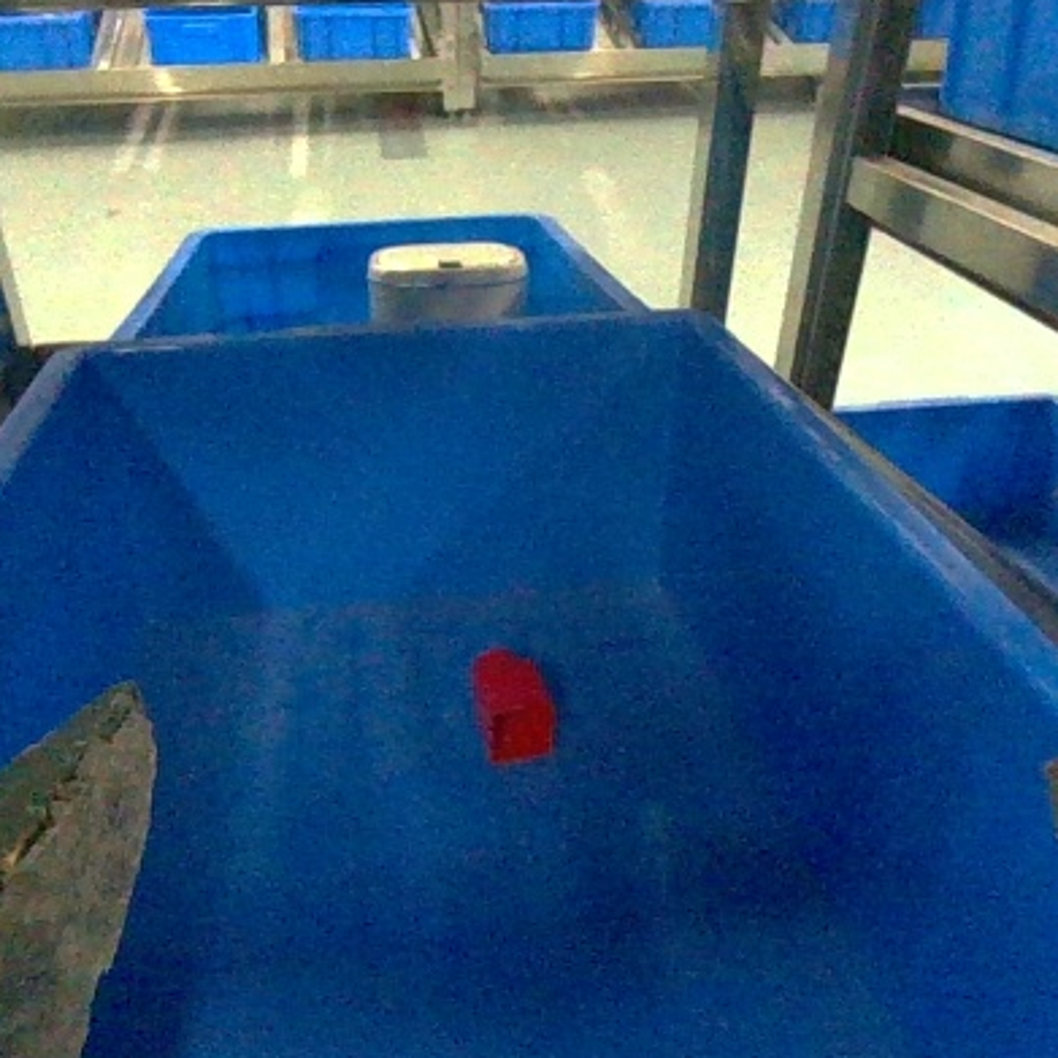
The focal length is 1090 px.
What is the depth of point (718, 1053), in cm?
38.9
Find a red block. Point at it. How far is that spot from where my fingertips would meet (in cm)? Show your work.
Where the fingertips would meet: at (607, 728), depth: about 10.1 cm
Red block: at (515, 707), depth: about 52.0 cm
Ahead = object depth - fingertip depth = 52.0 - 10.1 = 41.9 cm
Right of the fingertips: about -0.7 cm
Down from the fingertips: about 8.5 cm
Straight-line distance = sqrt(ahead^2 + right^2 + down^2) = sqrt(41.9^2 + (-0.7)^2 + 8.5^2) = 42.8 cm
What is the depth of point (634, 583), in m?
0.679
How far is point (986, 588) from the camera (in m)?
0.350
